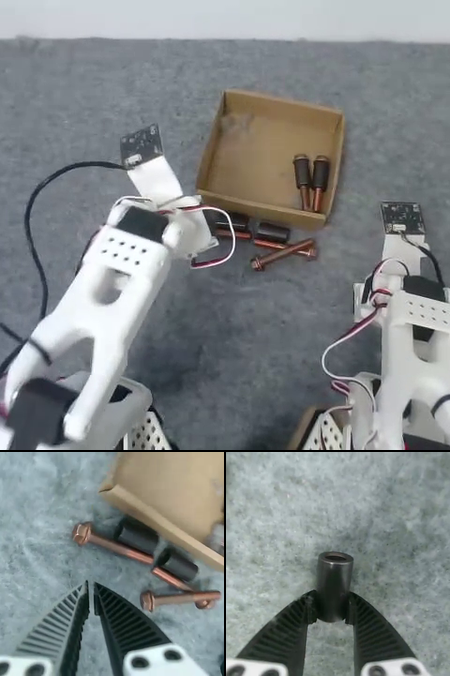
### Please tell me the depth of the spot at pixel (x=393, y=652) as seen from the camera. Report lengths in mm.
83

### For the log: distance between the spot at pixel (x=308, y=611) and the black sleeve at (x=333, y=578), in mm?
23

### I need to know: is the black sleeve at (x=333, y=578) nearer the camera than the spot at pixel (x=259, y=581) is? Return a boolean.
true

